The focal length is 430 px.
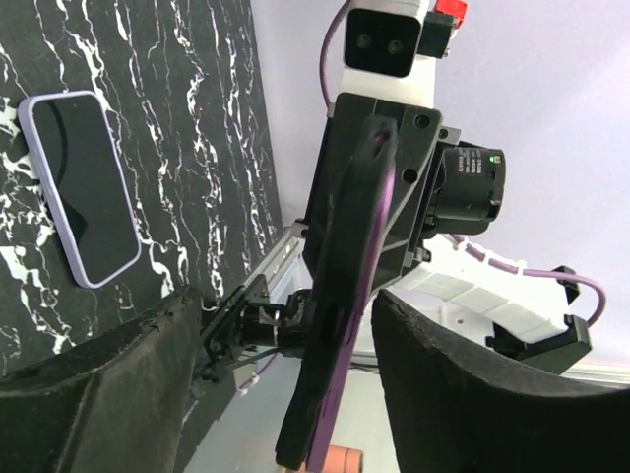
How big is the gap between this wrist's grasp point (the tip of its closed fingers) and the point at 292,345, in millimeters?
440

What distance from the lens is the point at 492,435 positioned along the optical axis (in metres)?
0.062

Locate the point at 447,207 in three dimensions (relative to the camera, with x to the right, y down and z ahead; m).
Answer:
(0.101, -0.022, 0.332)

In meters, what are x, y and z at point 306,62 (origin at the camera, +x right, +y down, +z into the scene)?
(-0.015, -0.296, 0.726)

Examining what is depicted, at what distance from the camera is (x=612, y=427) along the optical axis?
45mm

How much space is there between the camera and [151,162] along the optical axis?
42.7 centimetres

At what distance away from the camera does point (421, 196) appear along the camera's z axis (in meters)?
0.266

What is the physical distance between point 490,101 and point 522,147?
0.303 feet

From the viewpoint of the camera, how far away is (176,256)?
0.468m

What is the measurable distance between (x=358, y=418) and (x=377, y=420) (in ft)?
0.134

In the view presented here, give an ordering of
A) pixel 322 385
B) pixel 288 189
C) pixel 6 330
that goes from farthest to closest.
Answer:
1. pixel 288 189
2. pixel 6 330
3. pixel 322 385

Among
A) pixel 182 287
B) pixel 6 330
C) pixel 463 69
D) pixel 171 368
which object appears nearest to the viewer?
pixel 171 368

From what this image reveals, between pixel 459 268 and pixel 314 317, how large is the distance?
0.985ft

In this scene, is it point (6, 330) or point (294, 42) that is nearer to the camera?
point (6, 330)

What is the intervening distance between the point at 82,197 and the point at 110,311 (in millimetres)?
107

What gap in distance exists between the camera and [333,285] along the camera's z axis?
0.440 feet

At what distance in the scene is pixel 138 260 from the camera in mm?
404

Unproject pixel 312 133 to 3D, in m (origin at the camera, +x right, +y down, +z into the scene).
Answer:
(-0.005, -0.185, 0.772)

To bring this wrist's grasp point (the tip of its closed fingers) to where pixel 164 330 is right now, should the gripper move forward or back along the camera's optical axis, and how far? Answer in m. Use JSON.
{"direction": "back", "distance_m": 0.044}

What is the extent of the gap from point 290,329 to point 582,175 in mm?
532

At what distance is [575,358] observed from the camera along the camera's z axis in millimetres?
446

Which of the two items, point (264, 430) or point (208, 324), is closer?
point (208, 324)

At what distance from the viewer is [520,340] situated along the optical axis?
0.472m

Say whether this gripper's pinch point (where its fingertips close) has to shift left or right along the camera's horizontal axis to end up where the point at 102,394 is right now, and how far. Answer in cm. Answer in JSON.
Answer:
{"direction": "left", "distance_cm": 2.5}

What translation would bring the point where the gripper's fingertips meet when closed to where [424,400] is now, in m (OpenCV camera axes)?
(0.034, 0.016, -0.057)

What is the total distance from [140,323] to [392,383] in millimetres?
69

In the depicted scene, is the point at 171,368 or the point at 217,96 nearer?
the point at 171,368
